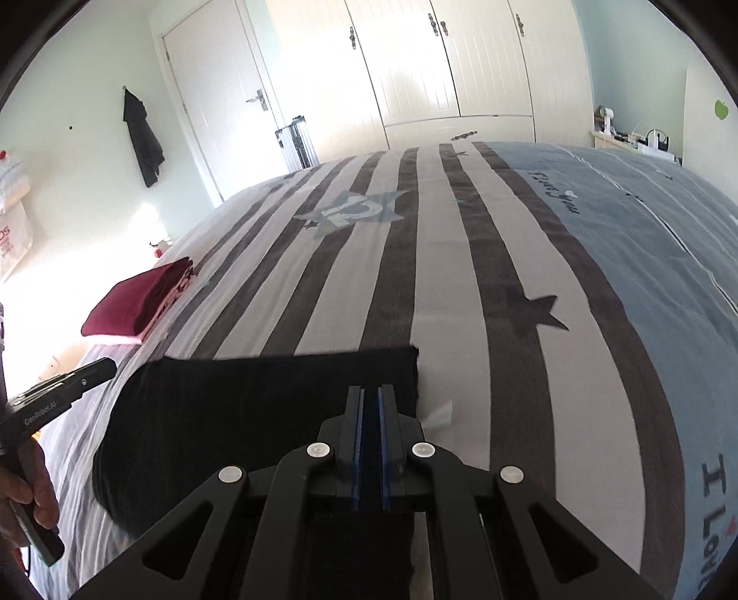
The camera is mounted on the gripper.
As far as I can tell, the spot at pixel x=225, y=104 is 1.537 m from the camera.
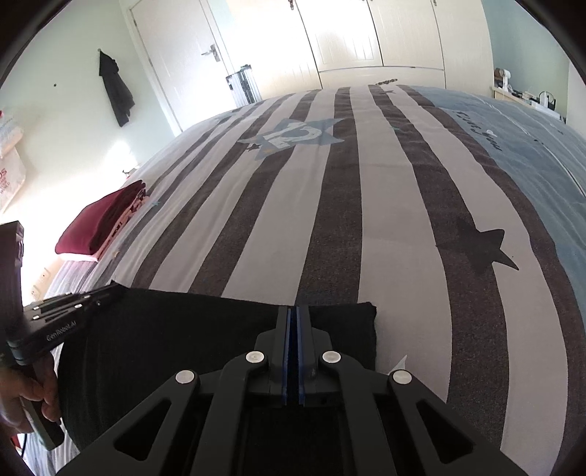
As far as I can tell, the spot at pixel x=315, y=336 is 0.094 m from the camera.
